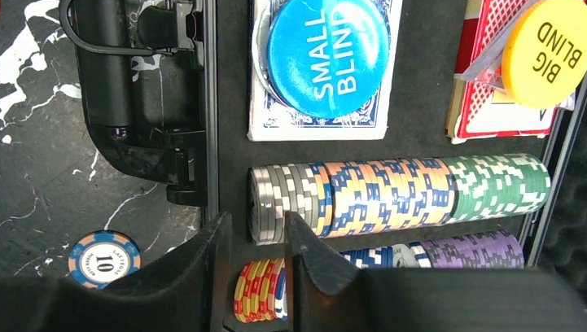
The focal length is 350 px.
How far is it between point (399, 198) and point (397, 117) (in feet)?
0.133

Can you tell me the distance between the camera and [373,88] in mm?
146

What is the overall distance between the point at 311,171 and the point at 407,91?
0.204 feet

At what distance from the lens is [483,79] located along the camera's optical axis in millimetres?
173

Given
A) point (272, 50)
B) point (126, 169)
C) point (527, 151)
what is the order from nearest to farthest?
point (272, 50), point (126, 169), point (527, 151)

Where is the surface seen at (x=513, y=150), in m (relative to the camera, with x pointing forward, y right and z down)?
(0.213, 0.129, -0.009)

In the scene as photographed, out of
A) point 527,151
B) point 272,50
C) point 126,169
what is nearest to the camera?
point 272,50

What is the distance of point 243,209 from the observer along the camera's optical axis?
0.553 ft

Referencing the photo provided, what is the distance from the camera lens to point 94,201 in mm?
195

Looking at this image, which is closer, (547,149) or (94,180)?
(94,180)

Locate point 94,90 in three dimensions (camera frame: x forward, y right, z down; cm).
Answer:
(16.3, -9.5, -3.6)

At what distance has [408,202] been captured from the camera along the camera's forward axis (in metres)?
0.177

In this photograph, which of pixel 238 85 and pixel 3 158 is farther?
pixel 3 158

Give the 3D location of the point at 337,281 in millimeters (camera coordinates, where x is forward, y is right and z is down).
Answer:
(74, 9, 25)

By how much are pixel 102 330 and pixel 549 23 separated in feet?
0.666

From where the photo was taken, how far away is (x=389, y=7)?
6.11 inches

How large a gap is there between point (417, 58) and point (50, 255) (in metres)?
0.227

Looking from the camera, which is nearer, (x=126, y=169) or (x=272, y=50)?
(x=272, y=50)

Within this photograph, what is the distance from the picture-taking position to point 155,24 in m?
0.155

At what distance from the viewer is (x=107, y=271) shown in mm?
206

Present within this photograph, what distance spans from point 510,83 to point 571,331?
164mm

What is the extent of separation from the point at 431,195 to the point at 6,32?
0.723 feet

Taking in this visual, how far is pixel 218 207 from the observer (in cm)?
16.4
